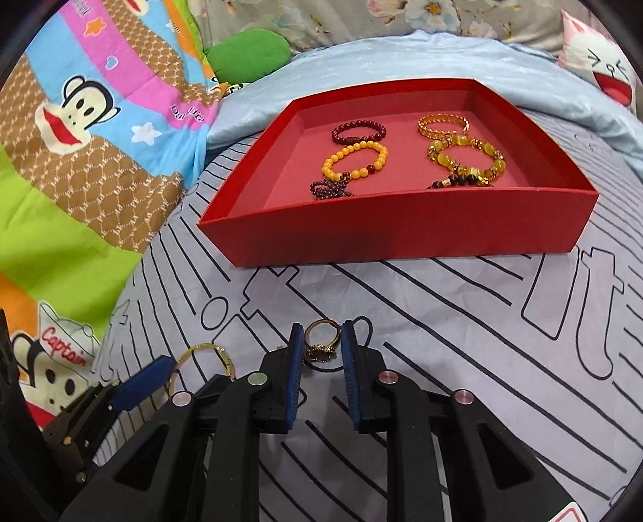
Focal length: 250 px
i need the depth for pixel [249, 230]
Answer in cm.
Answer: 13.9 cm.
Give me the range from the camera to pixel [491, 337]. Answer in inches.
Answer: I'd say 3.9 in.
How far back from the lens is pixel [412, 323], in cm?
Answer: Roughly 11.9 cm from the viewpoint.
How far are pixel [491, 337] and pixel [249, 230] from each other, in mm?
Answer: 144 mm
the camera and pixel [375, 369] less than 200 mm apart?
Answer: Yes.
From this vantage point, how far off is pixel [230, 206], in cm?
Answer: 17.3 cm.
